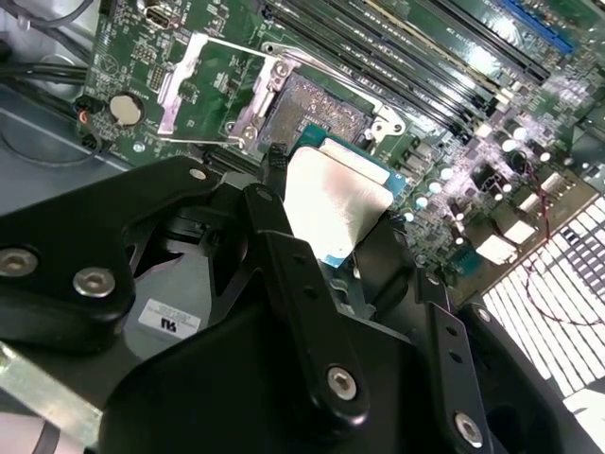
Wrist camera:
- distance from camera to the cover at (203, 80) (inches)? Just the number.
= 9.3
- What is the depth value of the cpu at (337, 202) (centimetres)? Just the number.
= 14.7
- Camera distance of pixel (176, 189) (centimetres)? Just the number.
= 9.3
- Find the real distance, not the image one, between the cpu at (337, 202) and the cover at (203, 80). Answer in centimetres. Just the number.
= 14.3
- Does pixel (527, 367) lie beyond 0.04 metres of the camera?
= Yes.
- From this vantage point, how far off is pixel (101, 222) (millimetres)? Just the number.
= 73
